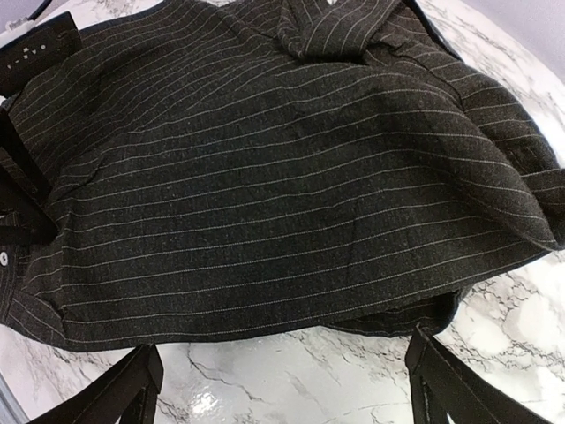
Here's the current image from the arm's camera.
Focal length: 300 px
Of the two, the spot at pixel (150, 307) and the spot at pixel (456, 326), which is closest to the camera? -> The spot at pixel (150, 307) is nearer.
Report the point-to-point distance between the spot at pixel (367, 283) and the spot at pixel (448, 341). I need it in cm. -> ~9.2 cm
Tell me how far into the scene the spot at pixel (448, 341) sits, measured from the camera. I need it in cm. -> The camera is 17.6 cm from the spot at pixel (448, 341).
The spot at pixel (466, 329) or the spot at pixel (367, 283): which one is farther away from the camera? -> The spot at pixel (466, 329) lies farther out.
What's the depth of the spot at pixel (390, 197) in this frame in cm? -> Roughly 15.9 cm.
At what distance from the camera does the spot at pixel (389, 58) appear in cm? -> 16.2 cm from the camera.
